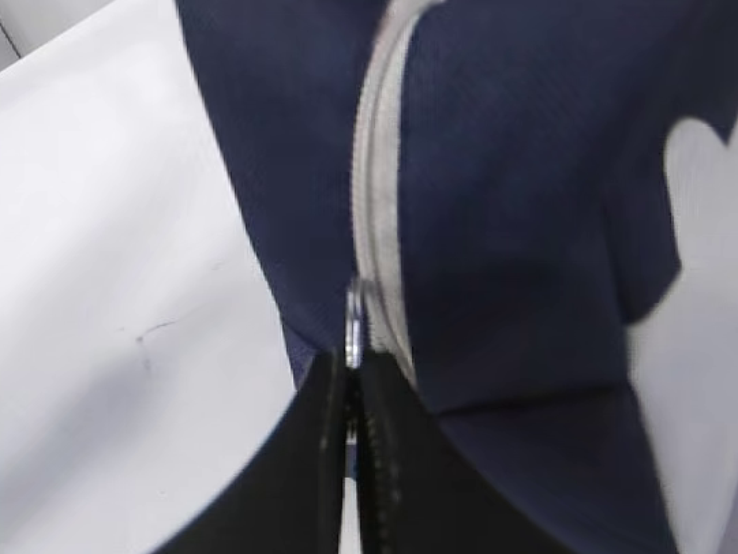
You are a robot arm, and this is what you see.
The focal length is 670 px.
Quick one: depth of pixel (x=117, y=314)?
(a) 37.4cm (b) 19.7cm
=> a
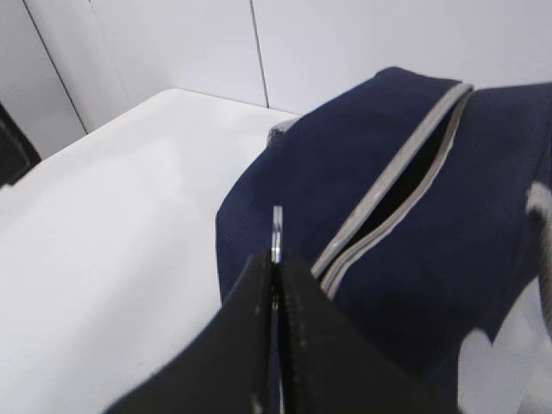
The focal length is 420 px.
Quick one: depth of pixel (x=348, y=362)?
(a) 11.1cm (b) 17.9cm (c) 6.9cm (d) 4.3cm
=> c
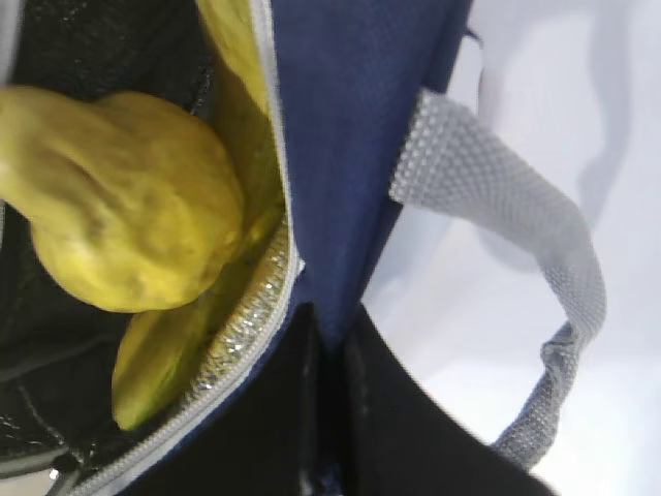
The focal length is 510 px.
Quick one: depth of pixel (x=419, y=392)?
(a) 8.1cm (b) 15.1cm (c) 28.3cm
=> a
